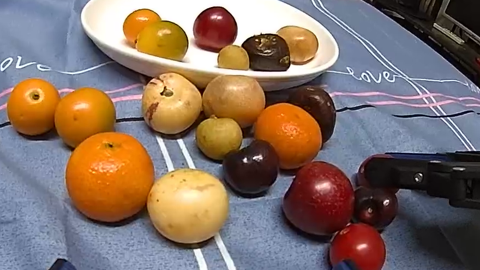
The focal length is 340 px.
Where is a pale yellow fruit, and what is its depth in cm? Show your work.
Position in the image: (187, 204)
Endpoints: (146, 202), (228, 210)
Span in pixels = √((228 - 146)² + (210 - 202)²) = 82 px
Physical span ≈ 3.8 cm
Distance from the camera = focal length × physical span / span in pixels = 340 × 3.8 / 82 = 15.8 cm
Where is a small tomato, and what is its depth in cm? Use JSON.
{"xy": [358, 250], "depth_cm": 14.9}
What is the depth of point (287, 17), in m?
0.372
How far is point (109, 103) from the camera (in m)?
0.199
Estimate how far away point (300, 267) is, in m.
0.167
